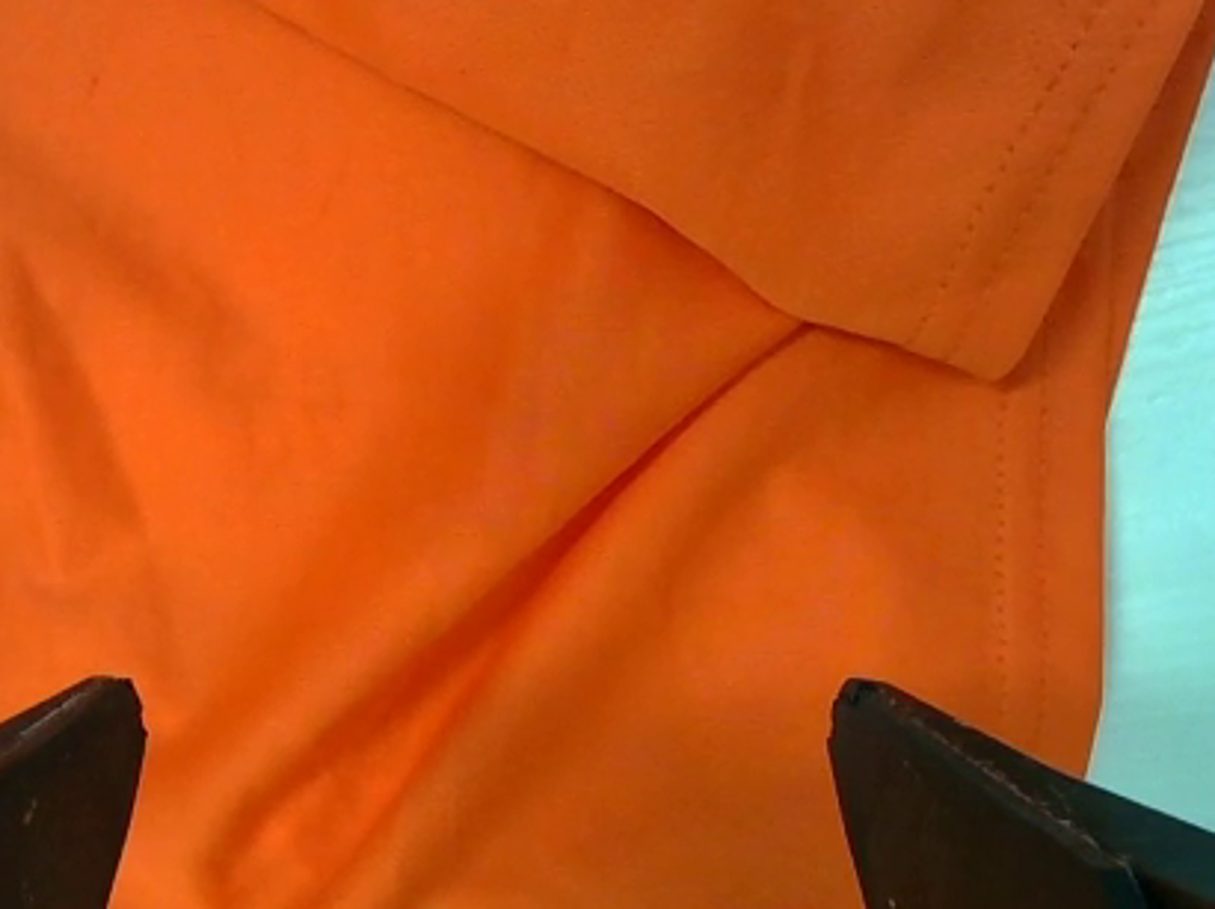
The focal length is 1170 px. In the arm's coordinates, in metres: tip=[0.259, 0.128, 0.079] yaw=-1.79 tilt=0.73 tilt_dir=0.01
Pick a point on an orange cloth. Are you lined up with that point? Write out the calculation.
Orange cloth: pixel (493, 312)
Where the gripper would land if lowered vertically: (560, 602)
Offset right in the image ≈ -0.013 m
Offset up in the image ≈ 0.052 m
Image right, in the arm's axes = (cos(yaw), sin(yaw)) = (cos(-1.79), sin(-1.79)) = (-0.217, -0.976)
Image up, in the arm's axes = (-sin(yaw), cos(yaw)) = (0.976, -0.217)
Move = offset right · image right + offset up · image up = -0.013 · (-0.217, -0.976) + 0.052 · (0.976, -0.217) = (0.054, 0.001) m
Target = tip + move = (0.259, 0.128) + (0.054, 0.001) = (0.313, 0.129) m
Length of the move = √(0.054² + 0.001²) = 0.054 m
Lined up (within 0.02 m)? 0.054 ≥ 0.02, so no
